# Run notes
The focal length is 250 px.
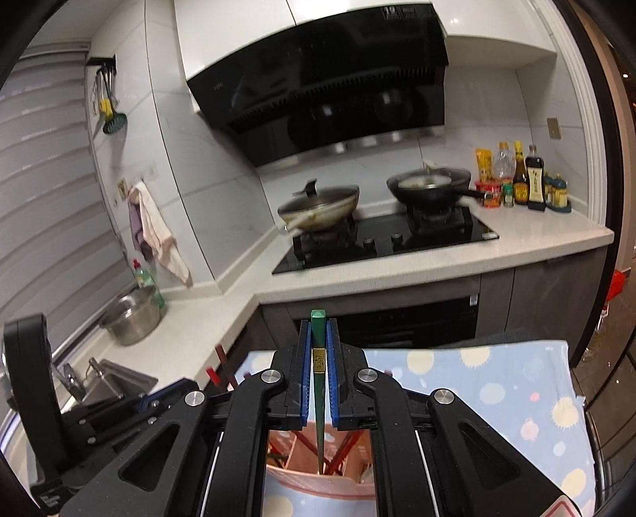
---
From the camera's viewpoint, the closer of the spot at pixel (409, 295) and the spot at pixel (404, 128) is the spot at pixel (409, 295).
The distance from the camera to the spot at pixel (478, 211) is 32.9 inches.
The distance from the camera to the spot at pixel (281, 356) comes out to 3.7 inches.
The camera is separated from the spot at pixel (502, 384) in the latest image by 11.7 inches.
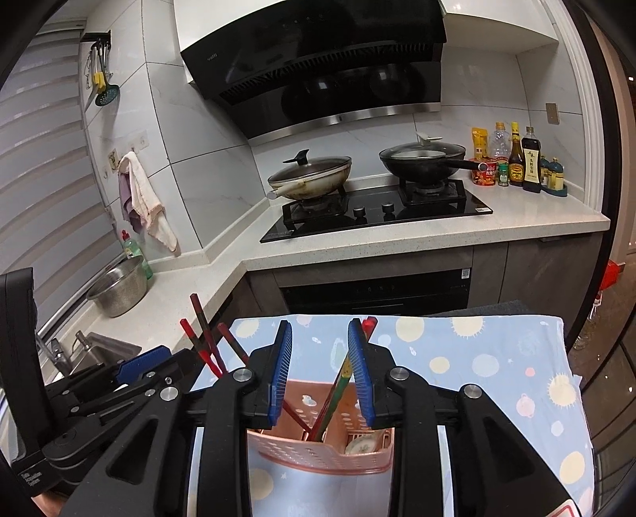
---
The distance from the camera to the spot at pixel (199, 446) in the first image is 2.0 inches.
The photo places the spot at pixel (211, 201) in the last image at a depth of 31.6 inches.
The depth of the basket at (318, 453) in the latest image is 7.1 inches.
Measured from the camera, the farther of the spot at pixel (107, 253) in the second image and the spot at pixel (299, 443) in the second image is the spot at pixel (107, 253) in the second image.
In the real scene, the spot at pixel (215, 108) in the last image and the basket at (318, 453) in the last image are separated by 44.4 inches, point to point.
